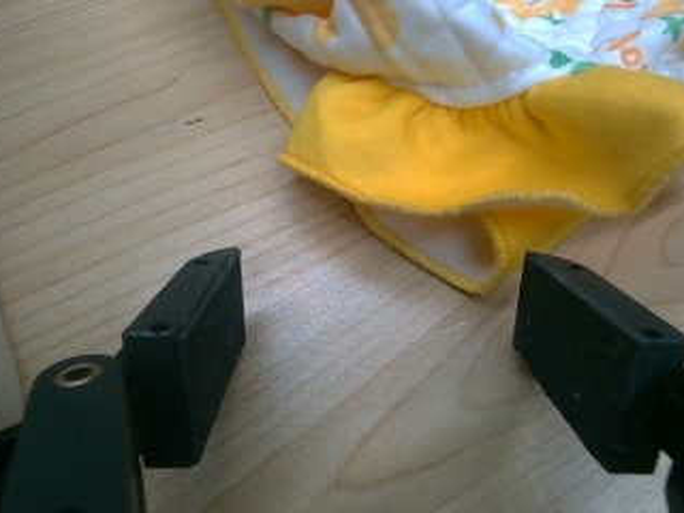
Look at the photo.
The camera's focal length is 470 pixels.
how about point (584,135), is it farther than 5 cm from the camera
yes
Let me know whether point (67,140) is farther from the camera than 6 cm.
yes
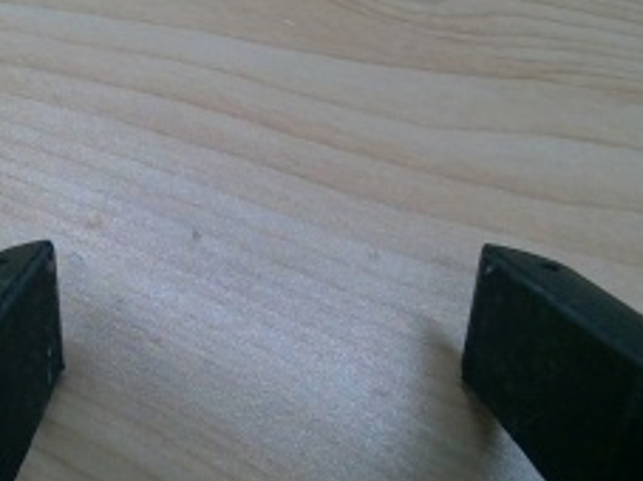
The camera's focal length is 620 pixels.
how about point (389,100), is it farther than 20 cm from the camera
no
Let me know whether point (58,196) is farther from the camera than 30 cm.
no
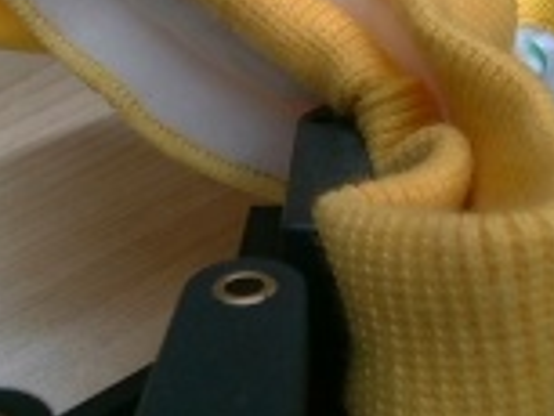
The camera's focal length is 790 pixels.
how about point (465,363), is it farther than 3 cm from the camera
yes
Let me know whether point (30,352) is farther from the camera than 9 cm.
yes
